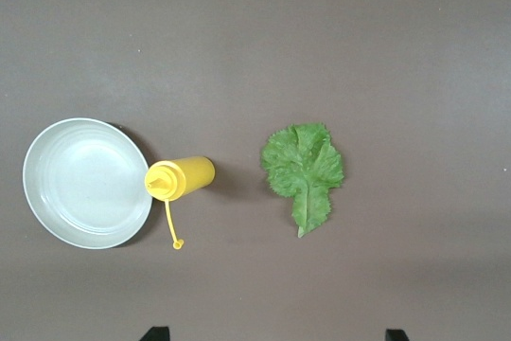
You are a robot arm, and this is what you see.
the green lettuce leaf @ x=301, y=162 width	0.108 m.
